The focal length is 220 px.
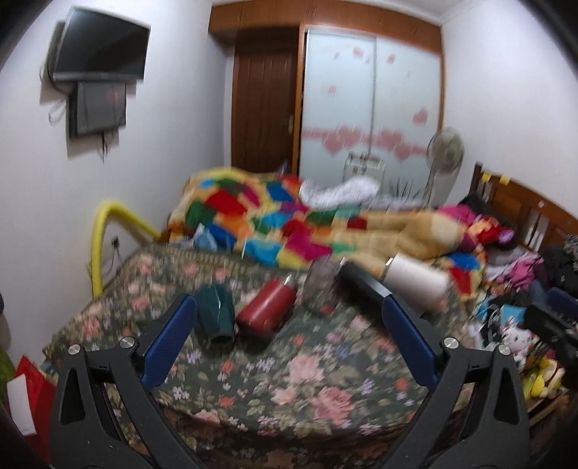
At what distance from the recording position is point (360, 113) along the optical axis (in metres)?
1.909

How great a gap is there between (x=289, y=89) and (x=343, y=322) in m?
2.804

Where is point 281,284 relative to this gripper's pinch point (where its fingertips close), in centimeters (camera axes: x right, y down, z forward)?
(-1.4, 5.8, 26.0)

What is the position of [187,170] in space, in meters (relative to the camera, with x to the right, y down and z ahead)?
(-1.008, -0.615, 1.970)

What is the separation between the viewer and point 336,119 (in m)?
1.975

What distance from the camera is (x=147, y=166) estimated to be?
1.357m

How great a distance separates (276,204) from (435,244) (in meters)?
0.729

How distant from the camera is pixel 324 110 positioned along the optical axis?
6.395 feet

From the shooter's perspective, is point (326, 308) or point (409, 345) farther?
point (326, 308)

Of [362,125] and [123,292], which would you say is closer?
[123,292]

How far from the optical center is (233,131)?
8.873ft

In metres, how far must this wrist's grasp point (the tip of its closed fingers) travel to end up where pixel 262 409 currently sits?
0.238

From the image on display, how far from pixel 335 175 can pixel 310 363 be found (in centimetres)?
212.2

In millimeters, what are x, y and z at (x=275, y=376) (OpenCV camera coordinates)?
(-22, 217, 284)

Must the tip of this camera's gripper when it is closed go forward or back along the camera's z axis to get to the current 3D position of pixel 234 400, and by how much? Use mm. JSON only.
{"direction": "forward", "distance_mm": 112}

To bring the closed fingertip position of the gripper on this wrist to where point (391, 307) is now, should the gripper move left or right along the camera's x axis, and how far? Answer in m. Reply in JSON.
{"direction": "right", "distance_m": 0.051}

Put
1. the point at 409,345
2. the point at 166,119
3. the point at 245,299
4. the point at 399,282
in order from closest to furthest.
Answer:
1. the point at 409,345
2. the point at 399,282
3. the point at 245,299
4. the point at 166,119

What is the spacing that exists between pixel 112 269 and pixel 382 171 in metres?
2.230

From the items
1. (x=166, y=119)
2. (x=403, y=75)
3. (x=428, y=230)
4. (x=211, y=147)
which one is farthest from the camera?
(x=211, y=147)

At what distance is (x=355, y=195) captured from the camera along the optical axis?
1.036 meters

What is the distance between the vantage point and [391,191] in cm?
218.0

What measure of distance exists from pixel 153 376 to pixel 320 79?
2374 mm

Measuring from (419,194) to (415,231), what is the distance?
1.672 m

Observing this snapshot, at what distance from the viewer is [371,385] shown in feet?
0.867

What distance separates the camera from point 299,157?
2.184m

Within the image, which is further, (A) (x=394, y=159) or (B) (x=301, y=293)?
(A) (x=394, y=159)

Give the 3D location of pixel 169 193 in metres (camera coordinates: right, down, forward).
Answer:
(-1.045, -0.343, 1.705)
